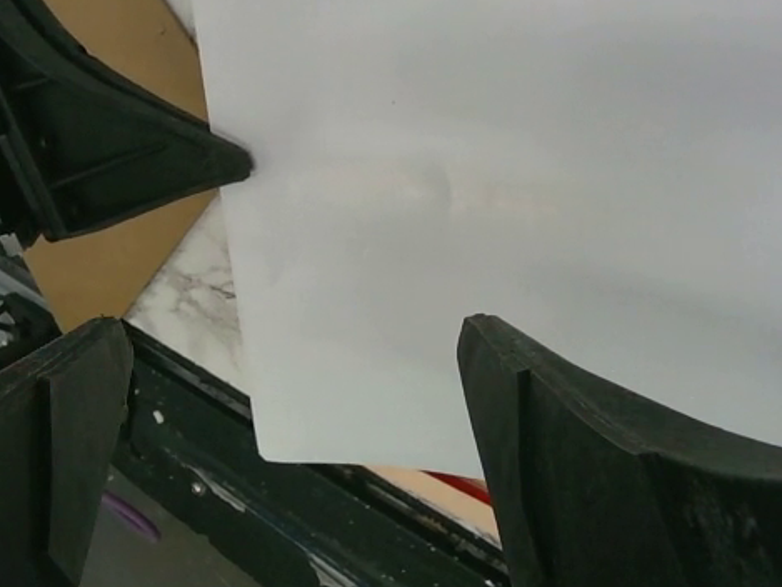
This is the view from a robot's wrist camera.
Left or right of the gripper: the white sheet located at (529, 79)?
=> right
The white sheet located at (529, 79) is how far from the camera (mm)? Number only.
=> 266
